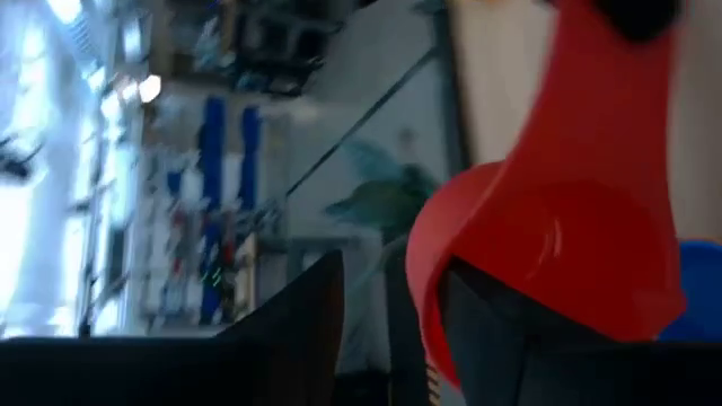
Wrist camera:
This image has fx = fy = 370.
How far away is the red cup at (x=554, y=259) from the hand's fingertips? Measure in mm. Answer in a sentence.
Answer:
Right now, the red cup at (x=554, y=259) is 70 millimeters from the gripper tips.
